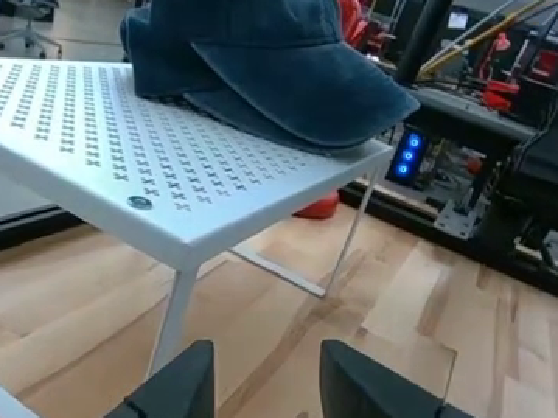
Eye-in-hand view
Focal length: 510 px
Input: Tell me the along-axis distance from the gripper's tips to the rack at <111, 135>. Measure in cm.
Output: Roughly 15.5 centimeters.
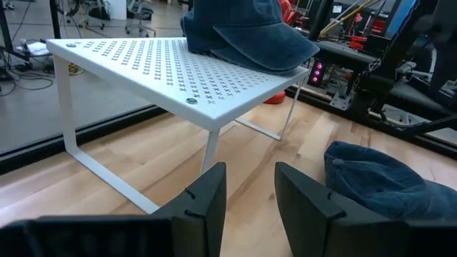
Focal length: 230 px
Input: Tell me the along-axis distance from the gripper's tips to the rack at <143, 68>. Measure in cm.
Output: Roughly 14.1 centimeters.
